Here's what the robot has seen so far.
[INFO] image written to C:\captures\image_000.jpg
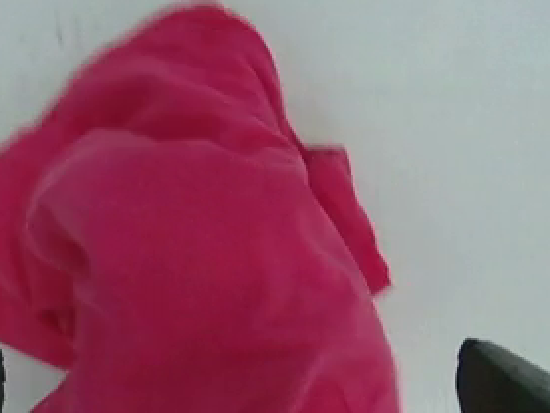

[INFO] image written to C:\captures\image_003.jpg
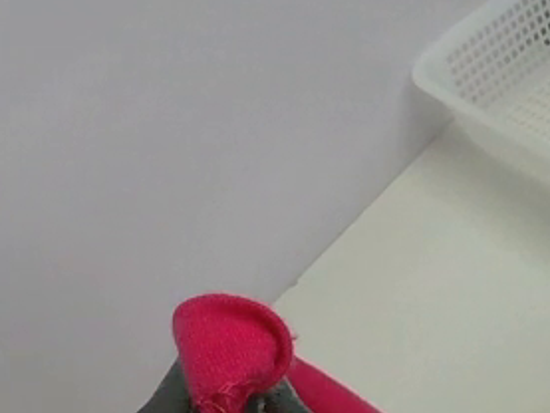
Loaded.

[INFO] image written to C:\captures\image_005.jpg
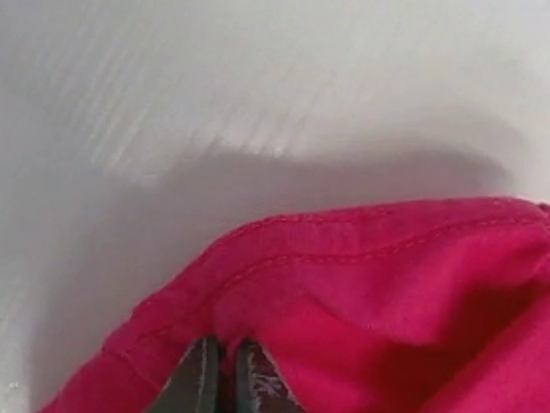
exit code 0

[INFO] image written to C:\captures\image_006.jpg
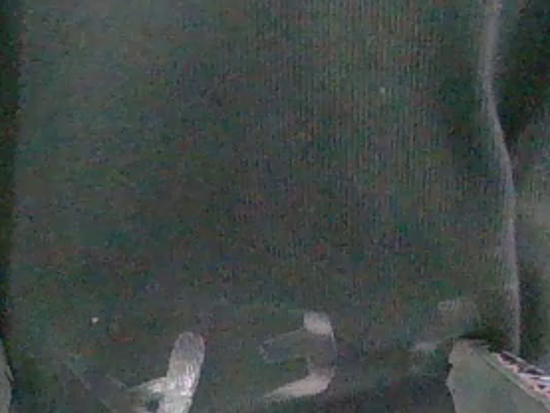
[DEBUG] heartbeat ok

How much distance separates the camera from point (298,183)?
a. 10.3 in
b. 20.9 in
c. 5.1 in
c. 5.1 in
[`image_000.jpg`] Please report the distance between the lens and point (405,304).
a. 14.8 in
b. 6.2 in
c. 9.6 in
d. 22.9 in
a. 14.8 in
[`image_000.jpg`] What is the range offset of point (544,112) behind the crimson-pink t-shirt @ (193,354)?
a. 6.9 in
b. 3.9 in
a. 6.9 in
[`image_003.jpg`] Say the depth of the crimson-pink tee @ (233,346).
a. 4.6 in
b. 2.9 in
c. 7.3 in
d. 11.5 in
a. 4.6 in
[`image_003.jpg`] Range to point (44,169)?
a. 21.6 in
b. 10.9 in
a. 21.6 in
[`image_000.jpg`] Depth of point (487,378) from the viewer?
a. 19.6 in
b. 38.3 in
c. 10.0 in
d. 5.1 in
d. 5.1 in
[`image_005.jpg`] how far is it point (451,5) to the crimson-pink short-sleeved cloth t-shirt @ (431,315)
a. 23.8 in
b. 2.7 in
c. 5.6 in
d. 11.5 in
b. 2.7 in
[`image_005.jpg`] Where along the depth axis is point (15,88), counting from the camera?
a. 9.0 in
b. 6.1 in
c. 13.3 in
b. 6.1 in
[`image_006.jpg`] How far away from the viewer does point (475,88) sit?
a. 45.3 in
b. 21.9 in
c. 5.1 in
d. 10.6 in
c. 5.1 in
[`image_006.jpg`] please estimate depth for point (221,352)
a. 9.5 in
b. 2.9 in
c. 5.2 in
c. 5.2 in
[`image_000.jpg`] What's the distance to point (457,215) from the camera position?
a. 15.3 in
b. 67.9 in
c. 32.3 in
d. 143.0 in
a. 15.3 in
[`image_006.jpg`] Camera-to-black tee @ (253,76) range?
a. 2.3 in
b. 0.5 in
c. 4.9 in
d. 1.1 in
c. 4.9 in
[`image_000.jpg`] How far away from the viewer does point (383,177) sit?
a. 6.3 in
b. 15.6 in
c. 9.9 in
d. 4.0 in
b. 15.6 in
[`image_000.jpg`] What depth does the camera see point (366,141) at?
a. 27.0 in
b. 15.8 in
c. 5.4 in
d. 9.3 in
b. 15.8 in
